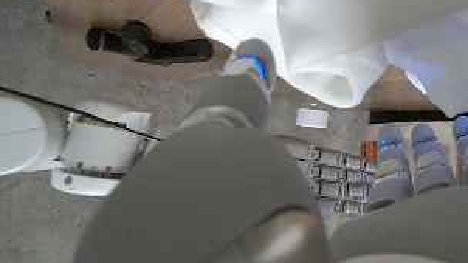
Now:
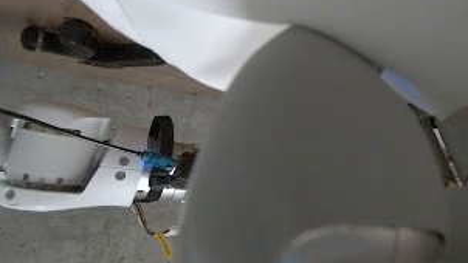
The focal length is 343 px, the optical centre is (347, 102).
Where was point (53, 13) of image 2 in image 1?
[115, 16]
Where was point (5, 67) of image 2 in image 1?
[62, 65]
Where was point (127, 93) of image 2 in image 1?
[167, 89]
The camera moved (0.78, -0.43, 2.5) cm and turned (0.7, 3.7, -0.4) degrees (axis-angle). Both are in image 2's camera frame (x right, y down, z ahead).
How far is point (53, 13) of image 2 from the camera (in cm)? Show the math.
Match in image 1: (115, 16)
Lens distortion: small, but non-square pixels can throw off triangulation
Depth by eye: about 29.8 cm
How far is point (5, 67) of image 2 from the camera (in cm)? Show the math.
Match in image 1: (62, 65)
Lens distortion: small
Without the rotation = (62, 65) rotated by (-0.7, -3.7, 0.4) degrees = (23, 65)
Shift in x = 23 - 5 = 18 px
Pixels from centre = 23 - 347 = -324 px
Depth = (focal length * move right - pixels from centre * move ahead) / shift = (343 * 0.78 - (-324) * 2.5) / 18 = (267.54 - (-810)) / 18 = 1077.54 / 18 = 59.9 cm
